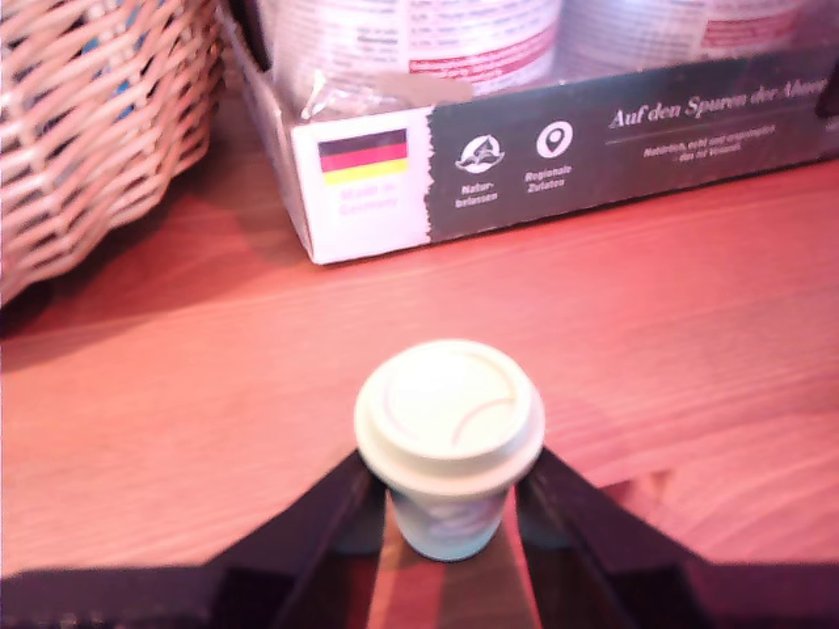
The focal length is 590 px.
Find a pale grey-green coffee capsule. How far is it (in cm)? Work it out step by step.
Pixel: (451, 419)
Opposite edges: (384, 482), (540, 399)
Apparent span = sqrt((540 - 384)^2 + (482 - 399)^2) = 177 px
Real span: about 3.0 cm
Distance from the camera = focal length * real span / apparent span = 590 * 3.0 / 177 = 10.0 cm
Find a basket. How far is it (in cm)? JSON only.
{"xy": [93, 133], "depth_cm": 16.7}
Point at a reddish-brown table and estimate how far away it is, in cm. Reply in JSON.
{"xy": [682, 300], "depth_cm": 19.3}
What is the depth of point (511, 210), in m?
0.21
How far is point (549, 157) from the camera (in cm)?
19.9
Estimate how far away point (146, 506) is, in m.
0.14
